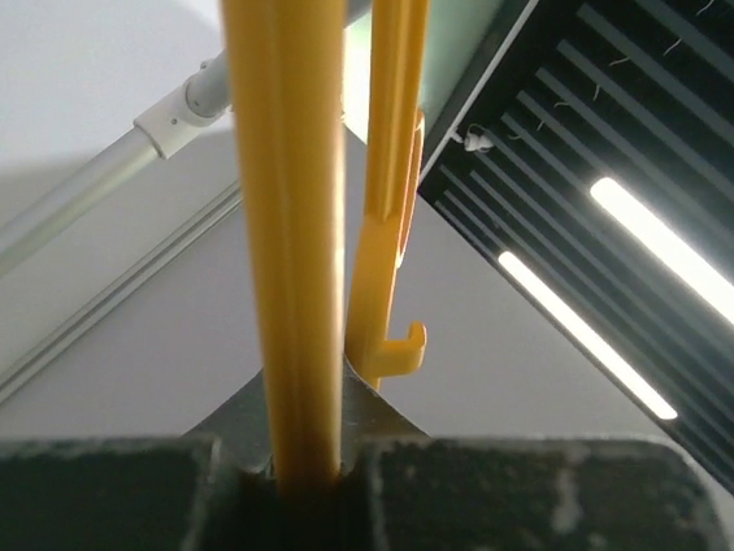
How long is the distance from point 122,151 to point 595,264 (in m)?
2.844

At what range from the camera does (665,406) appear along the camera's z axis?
10.064ft

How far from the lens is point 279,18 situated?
40mm

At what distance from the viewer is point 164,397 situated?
831mm

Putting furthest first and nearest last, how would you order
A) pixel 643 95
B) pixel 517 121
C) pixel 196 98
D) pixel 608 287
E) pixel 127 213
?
pixel 608 287
pixel 517 121
pixel 643 95
pixel 127 213
pixel 196 98

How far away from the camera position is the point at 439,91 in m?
2.276

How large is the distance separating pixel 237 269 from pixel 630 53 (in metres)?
1.827

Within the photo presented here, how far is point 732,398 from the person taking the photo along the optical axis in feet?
9.183

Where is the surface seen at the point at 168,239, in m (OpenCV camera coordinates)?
(-0.327, -0.059, 0.886)

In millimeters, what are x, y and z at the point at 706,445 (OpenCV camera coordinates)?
(1729, 871, 3039)

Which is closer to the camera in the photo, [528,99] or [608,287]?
[528,99]

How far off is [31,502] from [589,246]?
298.7cm

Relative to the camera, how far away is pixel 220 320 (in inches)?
34.76

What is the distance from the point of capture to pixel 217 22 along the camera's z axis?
1.881 feet

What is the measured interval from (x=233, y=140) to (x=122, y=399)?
42.6cm

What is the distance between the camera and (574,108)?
234.0 cm

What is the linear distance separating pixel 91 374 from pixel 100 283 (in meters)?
0.140

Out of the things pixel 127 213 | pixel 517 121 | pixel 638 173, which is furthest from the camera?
pixel 517 121

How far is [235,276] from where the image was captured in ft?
2.984

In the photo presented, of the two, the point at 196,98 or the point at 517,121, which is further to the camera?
the point at 517,121

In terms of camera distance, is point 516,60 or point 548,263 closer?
point 516,60

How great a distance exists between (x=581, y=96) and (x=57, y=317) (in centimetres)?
217.8

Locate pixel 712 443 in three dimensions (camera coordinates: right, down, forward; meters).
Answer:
(1.748, 0.858, 3.018)
